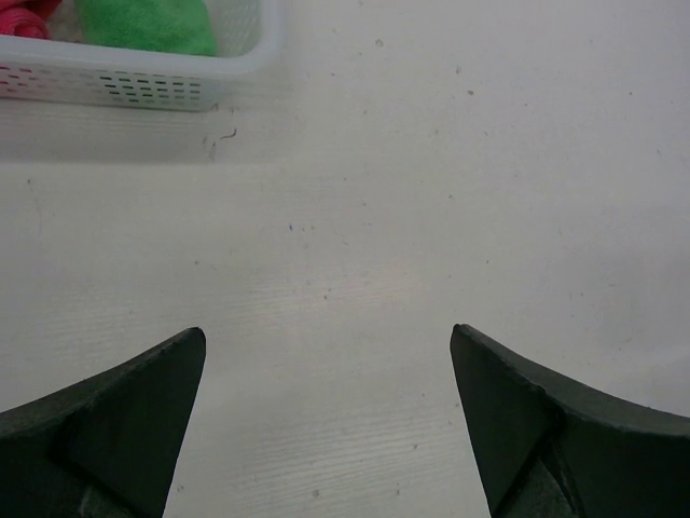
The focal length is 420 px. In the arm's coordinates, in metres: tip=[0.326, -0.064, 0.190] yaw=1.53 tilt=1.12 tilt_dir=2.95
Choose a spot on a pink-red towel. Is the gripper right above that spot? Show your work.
Pink-red towel: at (29, 21)
Going straight down, the gripper lands at: (267, 352)
Error right in the image ~ -0.170 m
Error up in the image ~ 0.205 m
Image right, in the arm's axes = (cos(yaw), sin(yaw)) = (cos(1.53), sin(1.53)) = (0.041, 0.999)
Image up, in the arm's axes = (-sin(yaw), cos(yaw)) = (-0.999, 0.041)
Move = error right * image right + error up * image up = -0.170 * (0.041, 0.999) + 0.205 * (-0.999, 0.041) = (-0.212, -0.161) m
New position = tip + move = (0.326, -0.064) + (-0.212, -0.161) = (0.114, -0.225) m
Distance to move = sqrt((-0.212)**2 + (-0.161)**2) = 0.266 m
Lined up (within 0.02 m)? 0.266 >= 0.02, so no
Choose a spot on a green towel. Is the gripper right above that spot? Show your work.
Green towel: at (164, 26)
Going straight down, the gripper lands at: (267, 352)
Error right in the image ~ -0.085 m
Error up in the image ~ 0.199 m
Image right, in the arm's axes = (cos(yaw), sin(yaw)) = (cos(1.53), sin(1.53)) = (0.041, 0.999)
Image up, in the arm's axes = (-sin(yaw), cos(yaw)) = (-0.999, 0.041)
Move = error right * image right + error up * image up = -0.085 * (0.041, 0.999) + 0.199 * (-0.999, 0.041) = (-0.202, -0.077) m
New position = tip + move = (0.326, -0.064) + (-0.202, -0.077) = (0.124, -0.141) m
Distance to move = sqrt((-0.202)**2 + (-0.077)**2) = 0.216 m
Lined up (within 0.02 m)? 0.216 >= 0.02, so no
